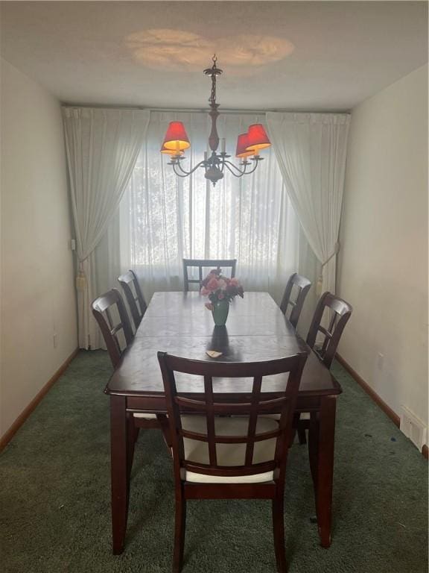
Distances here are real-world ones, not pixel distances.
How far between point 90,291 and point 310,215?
2.33 m

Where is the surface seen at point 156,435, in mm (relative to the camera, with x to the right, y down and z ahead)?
(-382, 982, 2562)

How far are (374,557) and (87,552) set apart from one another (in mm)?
1246

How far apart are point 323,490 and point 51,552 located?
1.22m

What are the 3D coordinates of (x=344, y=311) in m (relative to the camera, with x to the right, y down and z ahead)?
(0.66, 0.13, 1.98)

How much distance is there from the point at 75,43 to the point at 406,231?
2423mm

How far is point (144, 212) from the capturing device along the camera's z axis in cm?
385

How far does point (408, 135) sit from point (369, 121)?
2.38 feet

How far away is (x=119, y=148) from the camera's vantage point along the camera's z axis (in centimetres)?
370

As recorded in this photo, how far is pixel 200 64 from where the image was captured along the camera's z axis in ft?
8.30

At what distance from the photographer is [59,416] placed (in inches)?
110

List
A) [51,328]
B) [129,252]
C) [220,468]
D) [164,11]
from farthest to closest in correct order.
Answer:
[129,252], [51,328], [164,11], [220,468]

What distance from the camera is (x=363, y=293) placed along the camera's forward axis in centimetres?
337

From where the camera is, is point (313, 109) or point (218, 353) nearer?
point (218, 353)

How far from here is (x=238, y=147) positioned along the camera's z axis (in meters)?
2.39

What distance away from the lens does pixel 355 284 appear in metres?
3.56

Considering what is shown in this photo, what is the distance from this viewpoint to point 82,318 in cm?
398

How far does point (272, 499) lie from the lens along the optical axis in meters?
1.58

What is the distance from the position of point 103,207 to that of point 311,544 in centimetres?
316

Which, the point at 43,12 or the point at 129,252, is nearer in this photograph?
the point at 43,12

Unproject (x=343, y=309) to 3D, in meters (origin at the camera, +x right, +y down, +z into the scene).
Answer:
(0.67, 0.12, 2.01)

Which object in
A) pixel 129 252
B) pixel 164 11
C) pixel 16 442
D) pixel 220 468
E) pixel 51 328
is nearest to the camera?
pixel 220 468

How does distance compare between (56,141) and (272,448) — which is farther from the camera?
(56,141)
